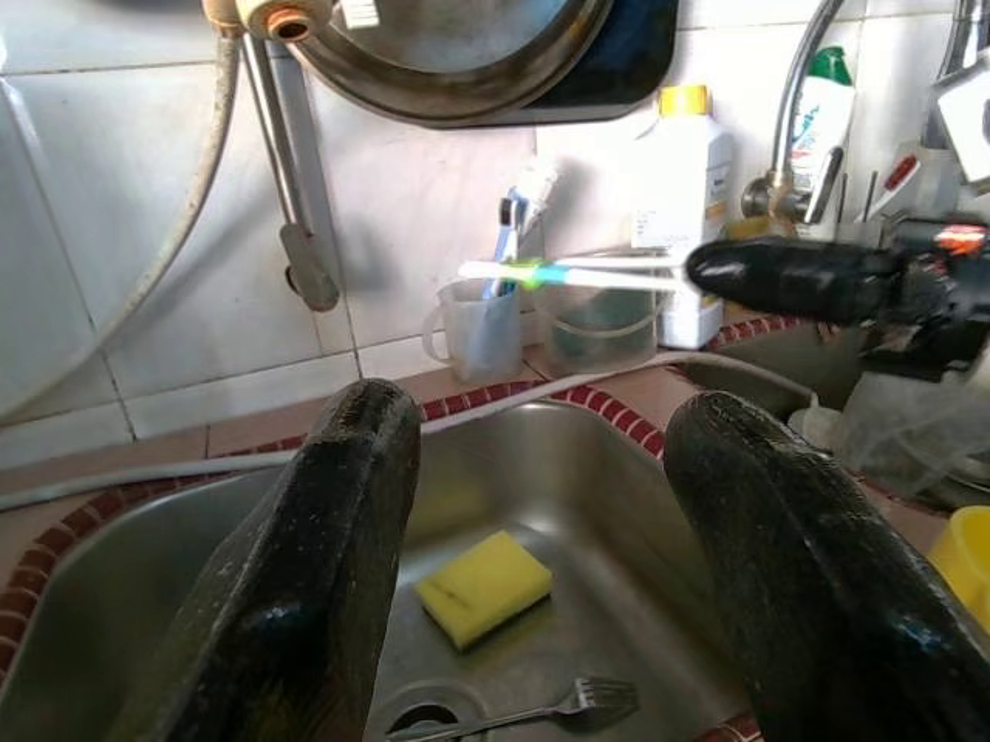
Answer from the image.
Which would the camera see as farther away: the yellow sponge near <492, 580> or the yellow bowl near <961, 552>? The yellow sponge.
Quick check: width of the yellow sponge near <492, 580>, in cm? Roughly 6.4 centimetres.
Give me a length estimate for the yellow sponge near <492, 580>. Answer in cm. Roughly 9.2 centimetres.
